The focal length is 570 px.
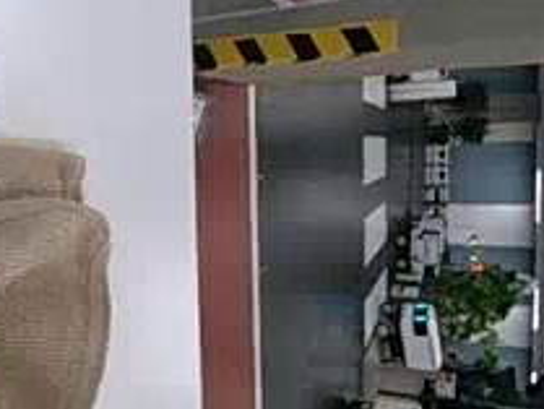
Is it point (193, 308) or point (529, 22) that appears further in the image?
point (529, 22)

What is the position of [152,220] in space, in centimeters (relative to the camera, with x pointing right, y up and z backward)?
(-7.9, -1.0, -36.1)

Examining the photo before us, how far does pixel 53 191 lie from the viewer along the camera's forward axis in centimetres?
26.0

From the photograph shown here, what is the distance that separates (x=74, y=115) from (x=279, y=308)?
11.069ft

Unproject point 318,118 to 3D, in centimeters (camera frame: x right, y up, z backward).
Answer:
(34.2, 67.5, -453.2)

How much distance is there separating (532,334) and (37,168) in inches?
575.80

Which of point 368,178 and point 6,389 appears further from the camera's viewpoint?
point 368,178

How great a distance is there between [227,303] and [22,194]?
8.417 feet

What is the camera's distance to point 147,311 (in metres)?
0.357

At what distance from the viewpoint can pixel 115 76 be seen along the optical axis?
31.8 cm

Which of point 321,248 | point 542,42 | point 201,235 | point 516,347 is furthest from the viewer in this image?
point 516,347

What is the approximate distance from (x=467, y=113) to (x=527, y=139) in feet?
4.674

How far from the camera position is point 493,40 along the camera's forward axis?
6.024 feet

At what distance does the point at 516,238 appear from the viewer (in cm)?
1420.0

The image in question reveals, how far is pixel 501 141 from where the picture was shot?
1411.0 centimetres

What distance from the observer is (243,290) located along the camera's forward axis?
296.8cm

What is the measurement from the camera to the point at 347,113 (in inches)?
223.72

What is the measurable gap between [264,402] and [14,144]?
3.312m

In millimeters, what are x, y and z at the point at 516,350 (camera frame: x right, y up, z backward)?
(5330, -3242, -13527)

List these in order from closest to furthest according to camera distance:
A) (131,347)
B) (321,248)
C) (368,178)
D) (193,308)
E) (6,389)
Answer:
(6,389)
(131,347)
(193,308)
(321,248)
(368,178)

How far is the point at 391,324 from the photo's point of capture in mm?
7678

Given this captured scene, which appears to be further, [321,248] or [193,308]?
[321,248]

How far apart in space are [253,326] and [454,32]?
1.894 meters
